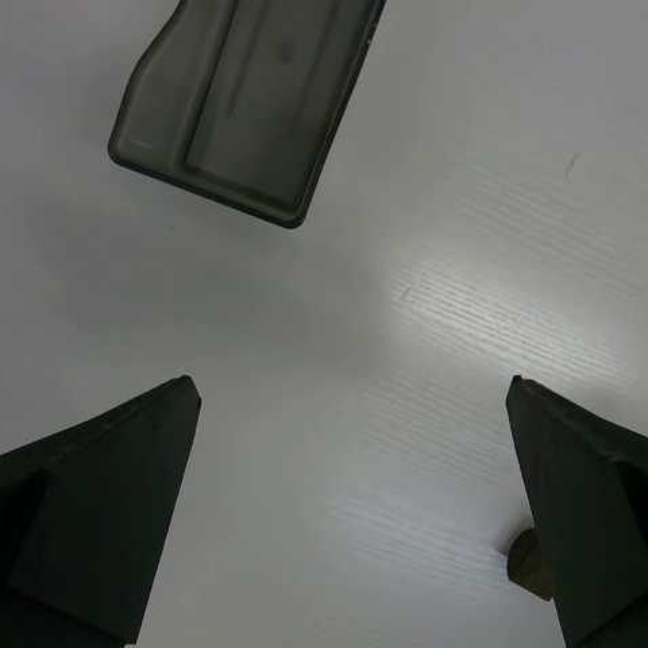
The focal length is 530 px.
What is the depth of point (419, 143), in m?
0.27
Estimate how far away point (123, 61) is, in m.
0.26
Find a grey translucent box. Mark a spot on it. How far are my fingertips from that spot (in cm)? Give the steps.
Where the fingertips would meet: at (349, 390), depth ≈ 14.9 cm
Grey translucent box: at (249, 101), depth ≈ 26.3 cm
Forward = object depth - fingertip depth = 26.3 - 14.9 = 11.4 cm
Right of the fingertips ≈ -5.5 cm
Down from the fingertips ≈ -13.0 cm
Total distance = sqrt(forward^2 + right^2 + down^2) = sqrt(11.4^2 + (-5.5)^2 + (-13.0)^2) = 18.1 cm
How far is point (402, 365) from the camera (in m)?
0.29
